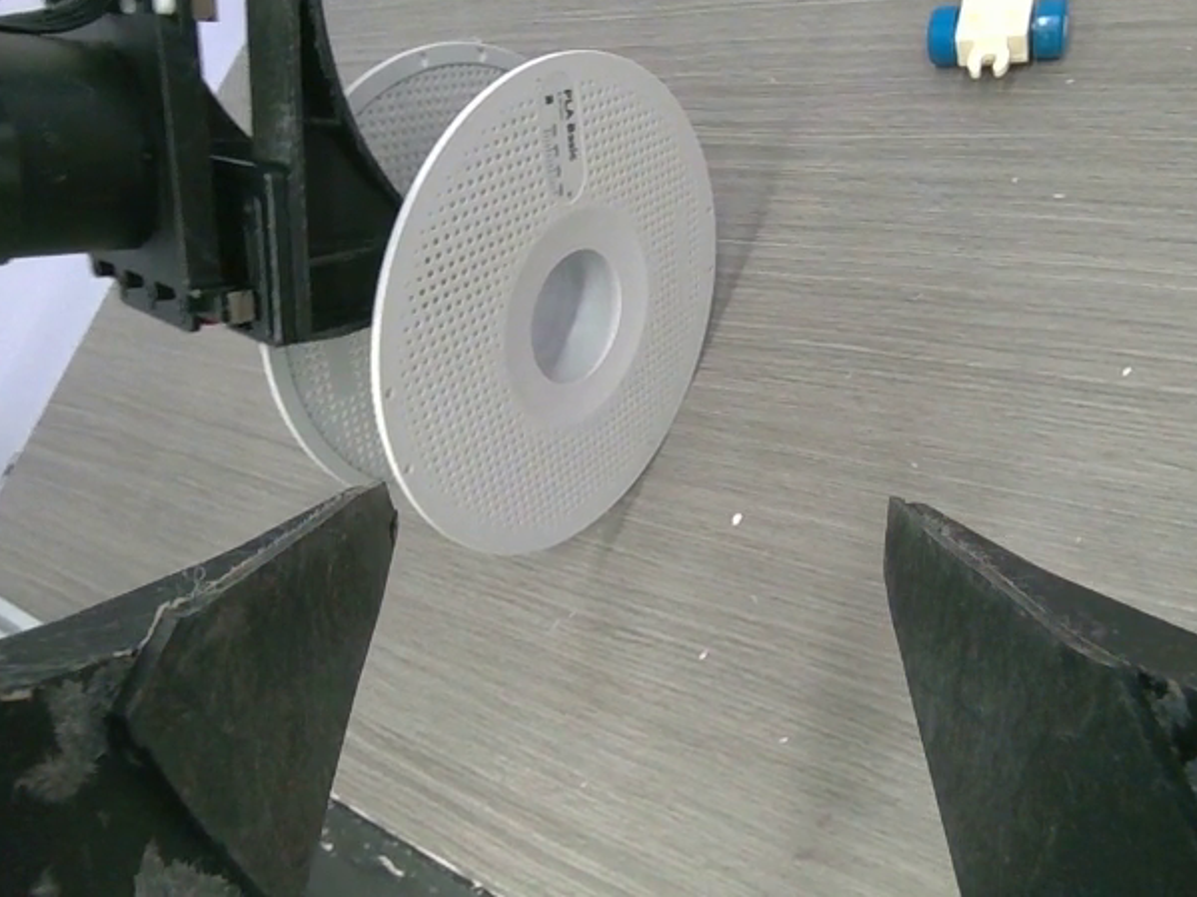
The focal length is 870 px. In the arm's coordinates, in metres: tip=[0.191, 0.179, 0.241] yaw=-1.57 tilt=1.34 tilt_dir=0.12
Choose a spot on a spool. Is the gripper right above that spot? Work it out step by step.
Spool: at (548, 276)
Where the gripper would land: (893, 686)
Offset right in the image ≈ -0.096 m
Offset up in the image ≈ 0.146 m
Image right, in the arm's axes = (cos(yaw), sin(yaw)) = (cos(-1.57), sin(-1.57)) = (0.001, -1.000)
Image up, in the arm's axes = (-sin(yaw), cos(yaw)) = (1.000, 0.001)
Move = offset right × image right + offset up × image up = -0.096 × (0.001, -1.000) + 0.146 × (1.000, 0.001) = (0.146, 0.096) m
New position = tip + move = (0.191, 0.179) + (0.146, 0.096) = (0.337, 0.275) m
Length of the move = √(0.146² + 0.096²) = 0.175 m
Lined up (within 0.02 m)? 0.175 ≥ 0.02, so no
